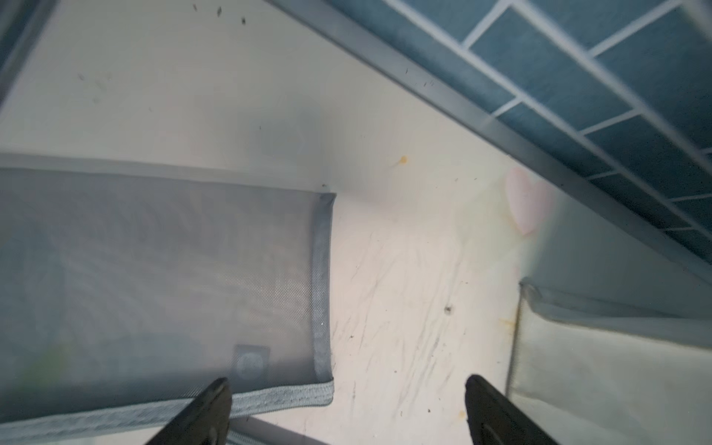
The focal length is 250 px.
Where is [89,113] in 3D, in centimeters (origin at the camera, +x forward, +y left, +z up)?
(13.7, 14.2, 6.3)

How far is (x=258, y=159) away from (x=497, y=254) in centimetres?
19.3

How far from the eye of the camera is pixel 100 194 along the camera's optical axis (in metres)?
0.134

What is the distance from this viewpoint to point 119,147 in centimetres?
13.9

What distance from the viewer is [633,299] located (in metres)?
0.240

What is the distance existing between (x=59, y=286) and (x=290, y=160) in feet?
0.438

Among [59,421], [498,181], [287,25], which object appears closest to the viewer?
[59,421]

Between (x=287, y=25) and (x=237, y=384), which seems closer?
(x=237, y=384)

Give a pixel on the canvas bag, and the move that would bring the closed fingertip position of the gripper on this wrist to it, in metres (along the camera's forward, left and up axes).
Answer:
[616, 366], offset (0.055, -0.163, -0.023)

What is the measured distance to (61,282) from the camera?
0.411 feet

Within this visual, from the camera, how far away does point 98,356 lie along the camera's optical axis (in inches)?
5.01

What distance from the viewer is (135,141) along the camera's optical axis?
142 mm

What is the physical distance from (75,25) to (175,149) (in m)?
0.079

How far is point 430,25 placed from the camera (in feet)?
0.583

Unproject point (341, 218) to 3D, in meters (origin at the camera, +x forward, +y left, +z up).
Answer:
(0.171, 0.005, 0.011)

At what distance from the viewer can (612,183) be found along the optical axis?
245 mm

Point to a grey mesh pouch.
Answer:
[174, 269]

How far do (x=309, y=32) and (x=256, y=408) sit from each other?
23.3cm

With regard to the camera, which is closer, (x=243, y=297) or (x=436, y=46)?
(x=243, y=297)
